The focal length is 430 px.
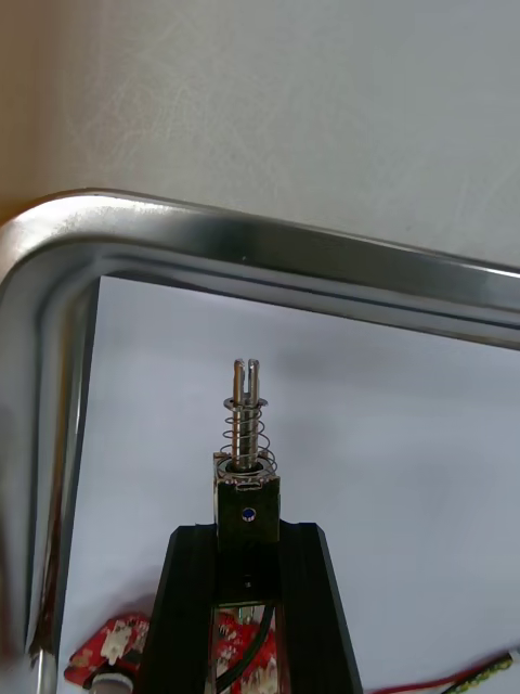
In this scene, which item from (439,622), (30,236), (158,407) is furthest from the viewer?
(439,622)

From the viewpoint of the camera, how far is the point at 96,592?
6.12 inches

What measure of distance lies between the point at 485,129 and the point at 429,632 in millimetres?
195

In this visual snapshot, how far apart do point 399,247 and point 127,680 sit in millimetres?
178

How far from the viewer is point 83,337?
5.09 inches

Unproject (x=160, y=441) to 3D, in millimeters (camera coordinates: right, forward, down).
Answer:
(-30, 142, 35)

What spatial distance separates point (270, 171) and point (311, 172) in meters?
0.012

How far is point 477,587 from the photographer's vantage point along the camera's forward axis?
0.174 m

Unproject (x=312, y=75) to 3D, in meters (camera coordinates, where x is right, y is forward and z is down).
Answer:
(0.018, 0.120, -0.074)

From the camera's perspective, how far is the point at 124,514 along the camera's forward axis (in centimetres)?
14.8

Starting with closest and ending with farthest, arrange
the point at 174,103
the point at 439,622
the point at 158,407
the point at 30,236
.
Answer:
the point at 30,236 < the point at 174,103 < the point at 158,407 < the point at 439,622

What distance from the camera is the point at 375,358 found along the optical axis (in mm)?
143

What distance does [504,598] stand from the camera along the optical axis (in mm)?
177

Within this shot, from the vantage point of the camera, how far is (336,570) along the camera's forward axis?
6.47 inches

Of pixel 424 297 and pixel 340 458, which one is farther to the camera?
pixel 340 458

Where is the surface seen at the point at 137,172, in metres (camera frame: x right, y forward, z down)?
(-0.032, 0.122, -0.047)

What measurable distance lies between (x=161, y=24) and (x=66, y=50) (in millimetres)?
27

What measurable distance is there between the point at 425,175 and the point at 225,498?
0.110m

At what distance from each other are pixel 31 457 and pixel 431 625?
0.173 meters

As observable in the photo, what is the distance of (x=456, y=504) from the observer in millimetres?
162

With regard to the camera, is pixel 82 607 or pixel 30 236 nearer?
pixel 30 236

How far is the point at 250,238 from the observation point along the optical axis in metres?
0.099

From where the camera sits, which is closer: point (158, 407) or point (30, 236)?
point (30, 236)
